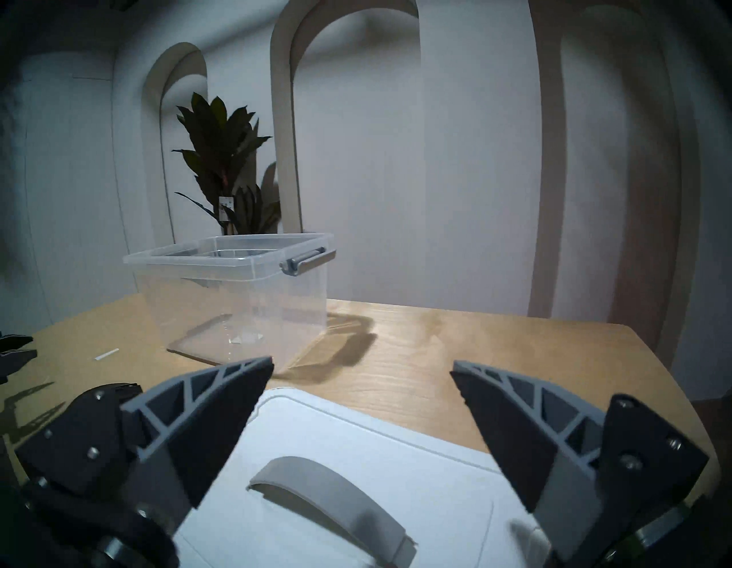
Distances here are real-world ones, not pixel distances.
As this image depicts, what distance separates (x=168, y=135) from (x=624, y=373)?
112.17 inches

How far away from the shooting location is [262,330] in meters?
0.327

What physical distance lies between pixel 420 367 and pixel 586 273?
1.431 meters

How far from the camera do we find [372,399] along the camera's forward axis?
0.305 metres

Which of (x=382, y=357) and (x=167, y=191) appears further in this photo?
(x=167, y=191)

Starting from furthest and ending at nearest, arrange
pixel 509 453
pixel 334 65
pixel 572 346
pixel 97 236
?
pixel 97 236
pixel 334 65
pixel 572 346
pixel 509 453

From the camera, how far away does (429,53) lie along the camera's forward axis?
3.645 ft

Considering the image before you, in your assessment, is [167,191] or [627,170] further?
[167,191]

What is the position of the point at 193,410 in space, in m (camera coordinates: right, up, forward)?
(-0.043, -0.033, 0.066)

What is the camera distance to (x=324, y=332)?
46.5cm

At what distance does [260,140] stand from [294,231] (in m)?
0.559

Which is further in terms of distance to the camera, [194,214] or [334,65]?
[194,214]

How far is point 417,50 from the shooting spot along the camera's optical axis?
1.264 metres

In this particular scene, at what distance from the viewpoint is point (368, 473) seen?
206 millimetres

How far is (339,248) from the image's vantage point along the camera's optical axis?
5.654 ft

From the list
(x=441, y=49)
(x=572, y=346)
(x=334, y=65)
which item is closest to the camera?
(x=572, y=346)

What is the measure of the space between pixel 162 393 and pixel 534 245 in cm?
140.8

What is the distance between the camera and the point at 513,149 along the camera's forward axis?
3.658ft

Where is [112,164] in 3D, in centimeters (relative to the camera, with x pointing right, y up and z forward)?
(-215.3, 101.2, 200.3)

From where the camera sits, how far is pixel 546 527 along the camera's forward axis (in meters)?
0.054

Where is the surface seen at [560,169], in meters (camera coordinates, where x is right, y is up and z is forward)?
(0.963, 0.546, 1.223)

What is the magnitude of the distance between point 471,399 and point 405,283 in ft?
5.087

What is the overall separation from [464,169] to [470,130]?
0.167 m
